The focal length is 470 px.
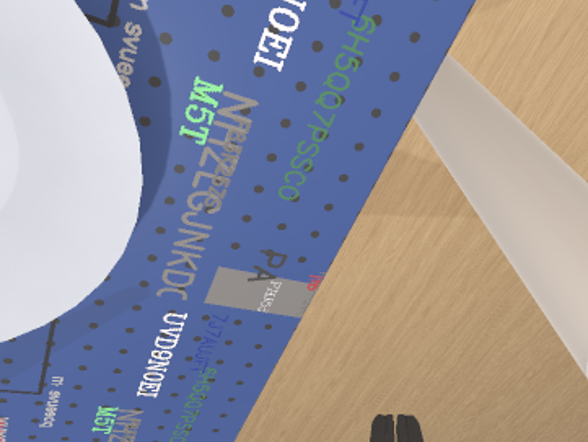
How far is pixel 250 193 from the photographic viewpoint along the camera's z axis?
20.2cm

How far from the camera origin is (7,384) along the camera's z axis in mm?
261

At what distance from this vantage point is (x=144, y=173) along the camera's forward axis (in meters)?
0.192

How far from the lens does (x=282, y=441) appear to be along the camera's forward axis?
5.602ft
